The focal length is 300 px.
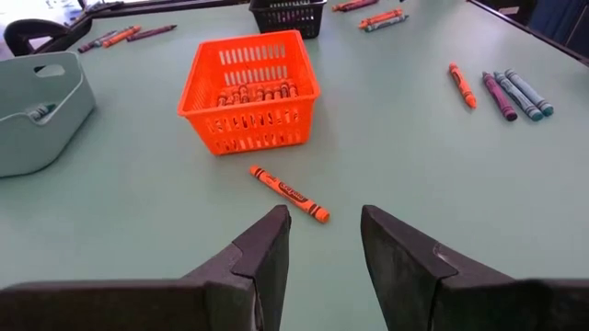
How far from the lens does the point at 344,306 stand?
0.206 metres

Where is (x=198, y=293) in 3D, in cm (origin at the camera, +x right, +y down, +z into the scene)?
(-1.2, 1.5, 3.6)

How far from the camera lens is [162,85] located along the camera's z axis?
0.478m

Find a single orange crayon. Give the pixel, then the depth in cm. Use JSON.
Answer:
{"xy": [289, 192], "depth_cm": 27.1}

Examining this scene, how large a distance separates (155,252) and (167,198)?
0.067m

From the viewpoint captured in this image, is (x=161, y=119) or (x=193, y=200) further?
(x=161, y=119)

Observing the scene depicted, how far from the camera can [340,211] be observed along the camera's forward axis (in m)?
0.274

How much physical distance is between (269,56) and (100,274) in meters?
0.299

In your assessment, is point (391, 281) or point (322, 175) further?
point (322, 175)

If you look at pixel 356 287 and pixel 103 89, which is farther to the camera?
pixel 103 89

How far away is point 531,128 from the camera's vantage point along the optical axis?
1.138 feet

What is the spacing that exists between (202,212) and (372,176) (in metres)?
0.171

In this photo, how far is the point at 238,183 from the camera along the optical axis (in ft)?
0.989

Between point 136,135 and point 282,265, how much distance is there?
0.381 m

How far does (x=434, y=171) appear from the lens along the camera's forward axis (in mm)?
305

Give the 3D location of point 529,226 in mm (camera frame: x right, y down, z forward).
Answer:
(193, 48, 245)

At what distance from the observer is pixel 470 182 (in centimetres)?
28.9

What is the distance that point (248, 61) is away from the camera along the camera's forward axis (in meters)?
0.382
